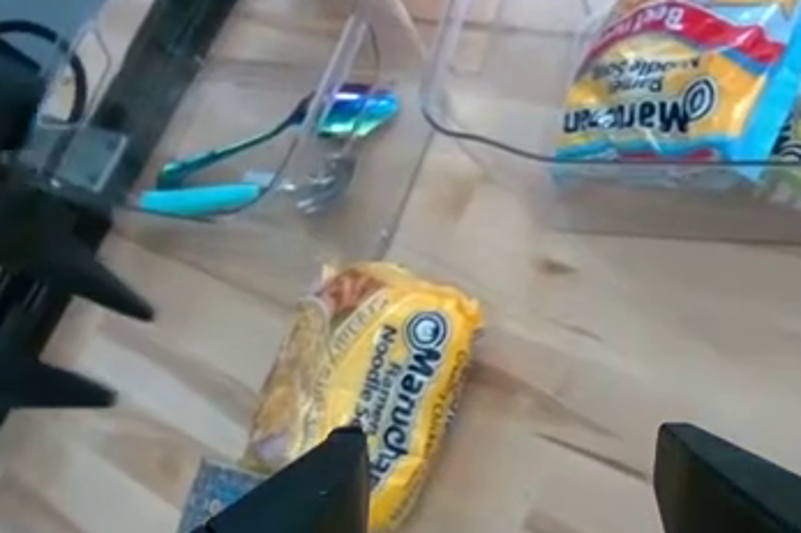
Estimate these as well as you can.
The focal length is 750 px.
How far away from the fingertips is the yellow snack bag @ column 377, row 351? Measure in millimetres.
264 mm

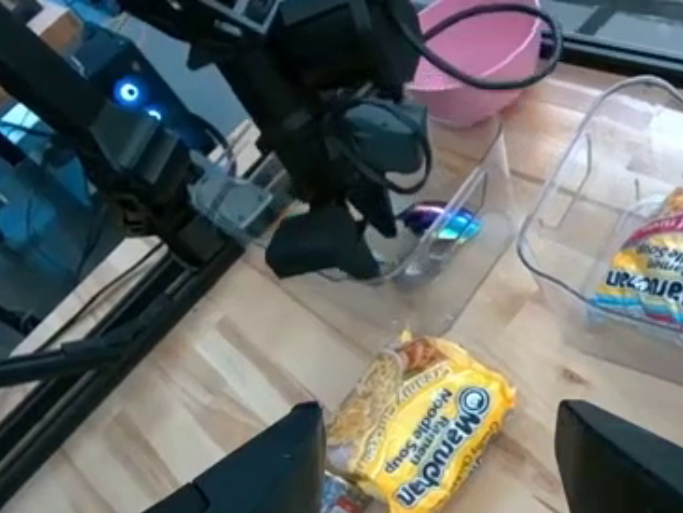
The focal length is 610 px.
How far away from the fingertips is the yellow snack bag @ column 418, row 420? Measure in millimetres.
299 mm

